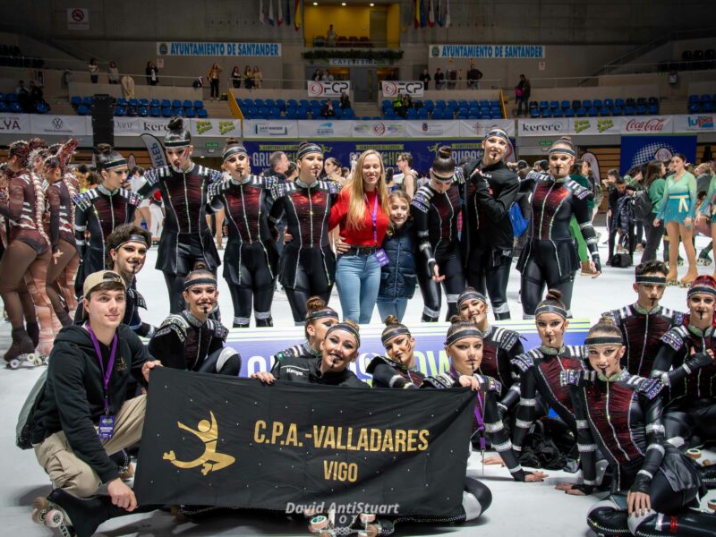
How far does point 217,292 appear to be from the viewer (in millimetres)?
4750

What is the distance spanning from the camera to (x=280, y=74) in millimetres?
30914

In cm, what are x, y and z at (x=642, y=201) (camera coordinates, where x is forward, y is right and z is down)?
(1231, 459, -108)

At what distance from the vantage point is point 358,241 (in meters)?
6.25

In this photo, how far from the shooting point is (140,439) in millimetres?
3971

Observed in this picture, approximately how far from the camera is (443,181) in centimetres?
622

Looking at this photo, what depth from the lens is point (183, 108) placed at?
1044 inches

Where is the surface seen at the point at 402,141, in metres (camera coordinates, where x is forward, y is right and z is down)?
(27.47, 1.61, -4.60)

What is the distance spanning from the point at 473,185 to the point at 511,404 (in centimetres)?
232

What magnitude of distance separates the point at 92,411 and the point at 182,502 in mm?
671

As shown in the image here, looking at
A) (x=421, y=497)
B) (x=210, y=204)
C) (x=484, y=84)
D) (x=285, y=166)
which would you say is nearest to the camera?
(x=421, y=497)

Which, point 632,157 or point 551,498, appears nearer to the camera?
point 551,498

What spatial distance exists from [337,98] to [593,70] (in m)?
11.4

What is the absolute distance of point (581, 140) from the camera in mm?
27408

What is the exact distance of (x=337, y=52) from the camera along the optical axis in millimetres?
31287

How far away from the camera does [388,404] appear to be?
383 centimetres

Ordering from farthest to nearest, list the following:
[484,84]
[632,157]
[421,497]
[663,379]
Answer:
[484,84], [632,157], [663,379], [421,497]

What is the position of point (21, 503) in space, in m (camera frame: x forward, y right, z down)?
(4.01, -1.80, 1.26)

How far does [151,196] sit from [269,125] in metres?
19.9

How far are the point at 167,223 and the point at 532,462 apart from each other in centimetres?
352

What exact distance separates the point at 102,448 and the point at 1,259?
14.5ft

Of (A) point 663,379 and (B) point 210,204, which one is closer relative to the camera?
(A) point 663,379

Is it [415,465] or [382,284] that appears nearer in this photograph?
[415,465]
